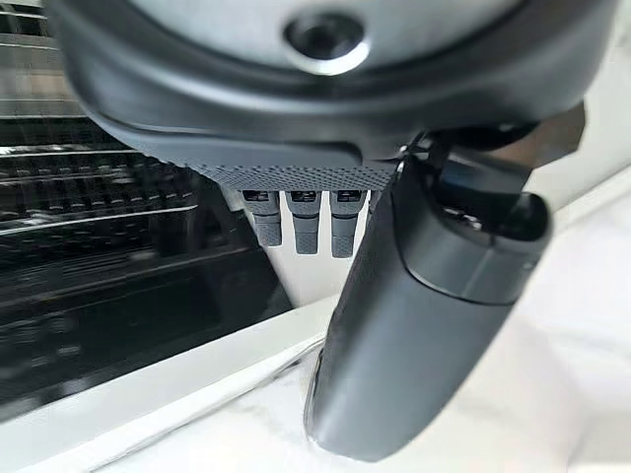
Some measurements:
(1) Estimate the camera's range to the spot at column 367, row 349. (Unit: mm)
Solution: ~74mm
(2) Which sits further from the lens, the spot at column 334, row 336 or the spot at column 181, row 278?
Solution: the spot at column 181, row 278
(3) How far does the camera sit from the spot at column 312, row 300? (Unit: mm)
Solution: ~354mm
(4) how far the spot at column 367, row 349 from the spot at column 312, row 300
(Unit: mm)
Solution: ~284mm
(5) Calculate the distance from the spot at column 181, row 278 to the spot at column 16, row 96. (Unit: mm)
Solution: ~316mm
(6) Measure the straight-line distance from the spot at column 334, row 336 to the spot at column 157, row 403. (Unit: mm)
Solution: ~253mm
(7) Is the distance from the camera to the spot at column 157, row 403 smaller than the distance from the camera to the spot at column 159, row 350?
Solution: yes
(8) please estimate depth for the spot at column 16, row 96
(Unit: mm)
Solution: ~364mm
